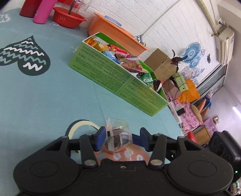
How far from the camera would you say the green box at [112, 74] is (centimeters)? about 24.1 cm
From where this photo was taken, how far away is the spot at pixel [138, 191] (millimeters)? about 39 mm
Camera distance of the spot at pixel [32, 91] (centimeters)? about 13.2 cm
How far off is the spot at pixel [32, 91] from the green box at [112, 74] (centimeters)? about 16.8 cm
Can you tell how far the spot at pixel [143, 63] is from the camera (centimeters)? about 43.0 cm
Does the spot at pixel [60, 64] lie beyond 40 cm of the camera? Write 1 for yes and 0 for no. 0
